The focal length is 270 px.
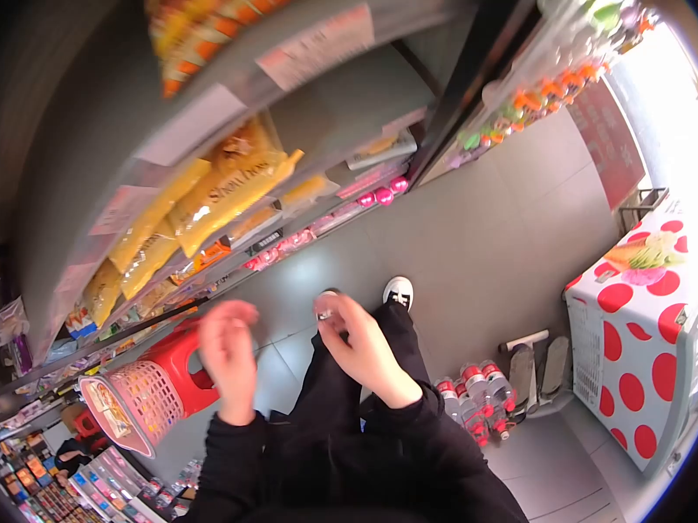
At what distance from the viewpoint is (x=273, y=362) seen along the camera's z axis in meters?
1.221

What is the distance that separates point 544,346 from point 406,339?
87.9cm

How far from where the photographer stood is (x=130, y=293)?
0.293 meters

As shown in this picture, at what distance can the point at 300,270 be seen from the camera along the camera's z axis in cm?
125.7

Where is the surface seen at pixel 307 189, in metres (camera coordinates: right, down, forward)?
(-0.067, -0.117, 0.423)

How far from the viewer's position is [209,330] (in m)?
0.252

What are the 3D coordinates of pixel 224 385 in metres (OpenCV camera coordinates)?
(-0.132, 0.136, 0.246)

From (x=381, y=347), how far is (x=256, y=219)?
309mm

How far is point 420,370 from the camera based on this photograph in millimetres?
627

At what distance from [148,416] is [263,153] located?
859 millimetres

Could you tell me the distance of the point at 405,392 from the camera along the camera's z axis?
266 mm

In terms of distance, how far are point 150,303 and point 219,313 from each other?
15.37 inches

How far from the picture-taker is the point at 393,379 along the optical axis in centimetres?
26.9

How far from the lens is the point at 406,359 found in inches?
24.82

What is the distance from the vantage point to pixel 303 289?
123.6 centimetres

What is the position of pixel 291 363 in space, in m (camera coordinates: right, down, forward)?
(-0.272, 0.496, 1.210)
